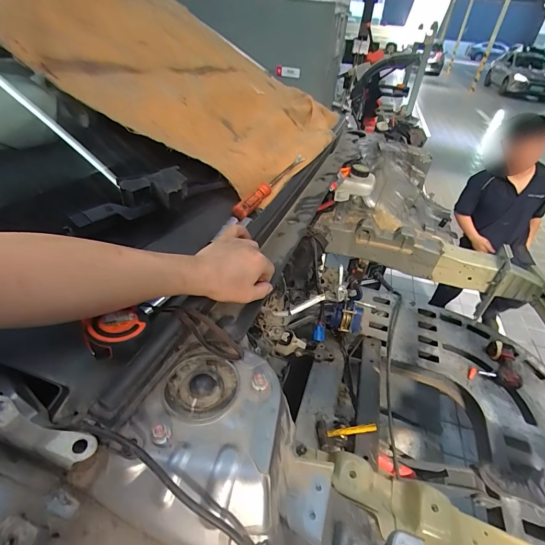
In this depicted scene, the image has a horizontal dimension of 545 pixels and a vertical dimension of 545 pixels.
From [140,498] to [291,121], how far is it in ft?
2.810

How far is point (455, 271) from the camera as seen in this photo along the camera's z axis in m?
1.385

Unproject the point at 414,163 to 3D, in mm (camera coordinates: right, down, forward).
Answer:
(640, -490, 1500)

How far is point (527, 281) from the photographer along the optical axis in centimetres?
131.4

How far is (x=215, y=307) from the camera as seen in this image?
1.590ft

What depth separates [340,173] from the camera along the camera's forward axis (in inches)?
35.92

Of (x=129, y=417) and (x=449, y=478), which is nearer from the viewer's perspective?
(x=129, y=417)

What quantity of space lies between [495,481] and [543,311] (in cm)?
71.7

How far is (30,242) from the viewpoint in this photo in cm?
30.0

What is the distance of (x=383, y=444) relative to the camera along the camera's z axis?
5.325 ft

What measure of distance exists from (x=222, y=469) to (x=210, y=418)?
2.07 inches

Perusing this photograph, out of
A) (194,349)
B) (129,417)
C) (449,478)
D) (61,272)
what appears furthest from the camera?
(449,478)

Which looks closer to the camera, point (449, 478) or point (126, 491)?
point (126, 491)

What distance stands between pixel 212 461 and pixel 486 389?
6.170ft

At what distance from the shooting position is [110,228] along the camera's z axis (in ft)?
1.550

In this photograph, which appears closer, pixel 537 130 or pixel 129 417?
pixel 129 417

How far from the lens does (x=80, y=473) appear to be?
13.23 inches

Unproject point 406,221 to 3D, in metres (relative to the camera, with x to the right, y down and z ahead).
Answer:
(0.593, -0.225, 1.472)

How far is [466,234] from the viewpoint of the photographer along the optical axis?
2.343 m

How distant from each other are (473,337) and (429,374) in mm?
441

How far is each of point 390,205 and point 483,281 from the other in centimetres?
48.9

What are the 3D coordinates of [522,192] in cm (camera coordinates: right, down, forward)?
(157.8, -50.5, 209.2)

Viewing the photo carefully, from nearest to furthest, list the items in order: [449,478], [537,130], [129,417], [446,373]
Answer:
[129,417] < [449,478] < [446,373] < [537,130]
